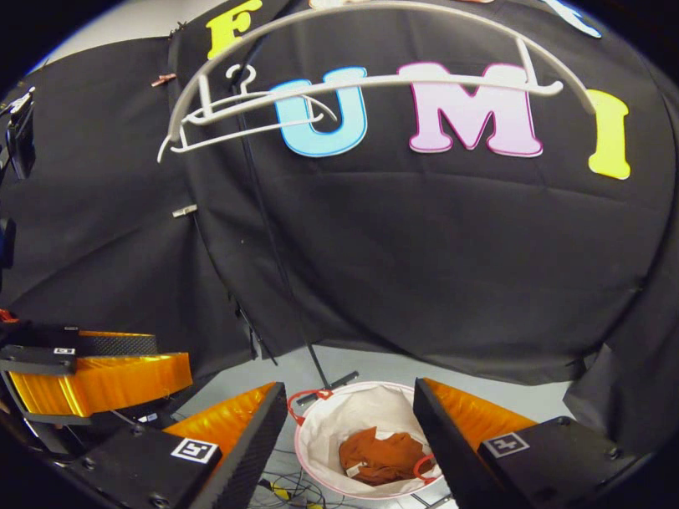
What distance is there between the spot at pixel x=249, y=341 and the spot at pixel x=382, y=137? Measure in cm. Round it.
133
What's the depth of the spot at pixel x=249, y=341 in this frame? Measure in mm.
1390
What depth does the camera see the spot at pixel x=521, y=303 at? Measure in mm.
720
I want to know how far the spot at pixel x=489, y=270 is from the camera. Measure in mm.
716
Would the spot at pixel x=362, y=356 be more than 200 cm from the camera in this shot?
No.
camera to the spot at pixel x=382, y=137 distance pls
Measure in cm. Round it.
66
